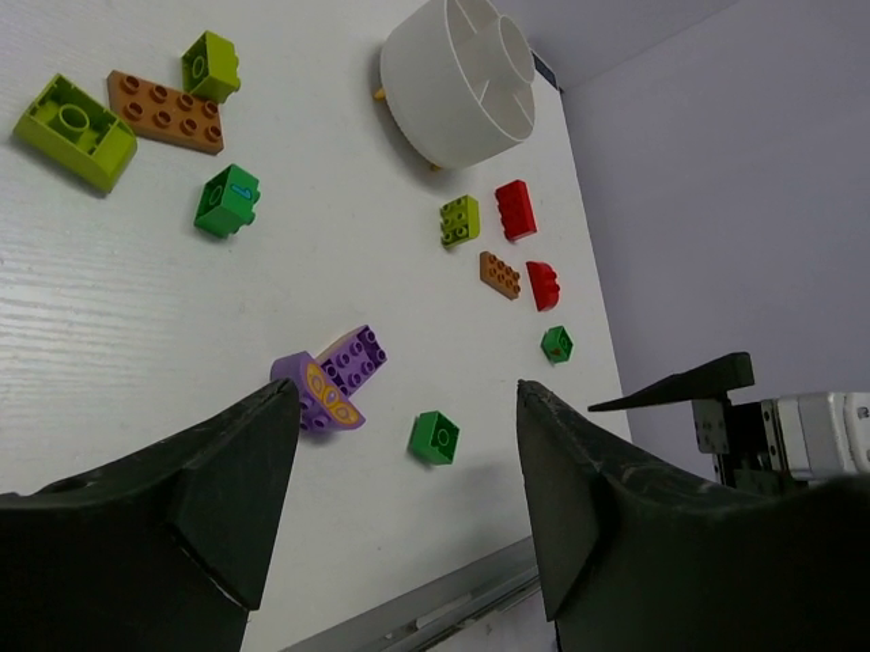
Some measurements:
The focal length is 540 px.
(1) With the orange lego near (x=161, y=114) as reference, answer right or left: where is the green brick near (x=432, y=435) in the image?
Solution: right
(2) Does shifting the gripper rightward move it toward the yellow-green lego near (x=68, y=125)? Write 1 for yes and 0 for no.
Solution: 0
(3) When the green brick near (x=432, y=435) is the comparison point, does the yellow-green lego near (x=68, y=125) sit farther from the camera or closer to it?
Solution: closer
